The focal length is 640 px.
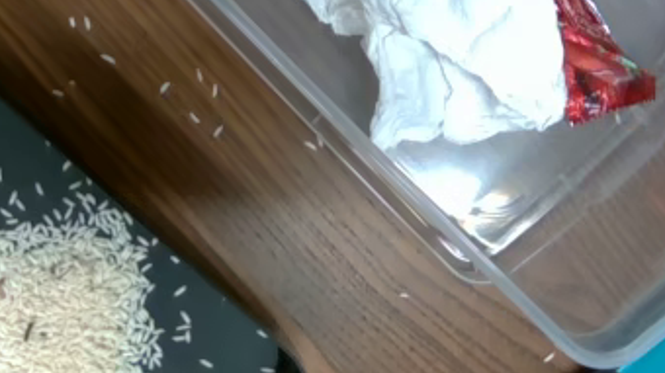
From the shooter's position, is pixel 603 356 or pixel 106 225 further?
pixel 106 225

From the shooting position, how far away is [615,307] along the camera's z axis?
0.335 meters

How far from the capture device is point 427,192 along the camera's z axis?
12.08 inches

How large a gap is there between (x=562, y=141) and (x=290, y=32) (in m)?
0.140

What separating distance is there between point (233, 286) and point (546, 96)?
165 mm

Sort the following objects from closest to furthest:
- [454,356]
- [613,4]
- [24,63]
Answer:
1. [24,63]
2. [613,4]
3. [454,356]

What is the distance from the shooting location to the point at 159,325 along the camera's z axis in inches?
11.85

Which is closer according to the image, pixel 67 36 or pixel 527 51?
pixel 527 51

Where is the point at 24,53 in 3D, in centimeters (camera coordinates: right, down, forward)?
(-14.1, -6.1, 27.7)

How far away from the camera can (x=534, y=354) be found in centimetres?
33.4

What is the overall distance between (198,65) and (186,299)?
0.366 ft

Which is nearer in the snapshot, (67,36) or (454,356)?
(67,36)

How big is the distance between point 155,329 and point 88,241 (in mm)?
53

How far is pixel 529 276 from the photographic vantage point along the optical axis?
326 millimetres

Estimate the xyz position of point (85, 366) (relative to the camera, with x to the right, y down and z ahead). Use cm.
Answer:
(-11.9, 8.7, 29.8)

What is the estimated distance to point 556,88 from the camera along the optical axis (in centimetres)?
26.9

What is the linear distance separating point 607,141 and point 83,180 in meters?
0.250

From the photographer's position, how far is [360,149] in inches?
11.65

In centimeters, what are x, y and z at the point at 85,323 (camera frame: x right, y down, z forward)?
(-11.8, 6.5, 29.5)

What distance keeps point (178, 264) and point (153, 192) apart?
3.6 centimetres

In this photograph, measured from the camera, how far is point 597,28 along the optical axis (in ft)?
0.918

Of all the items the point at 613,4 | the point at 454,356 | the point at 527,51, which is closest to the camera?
the point at 527,51

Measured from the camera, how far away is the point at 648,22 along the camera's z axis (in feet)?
1.019
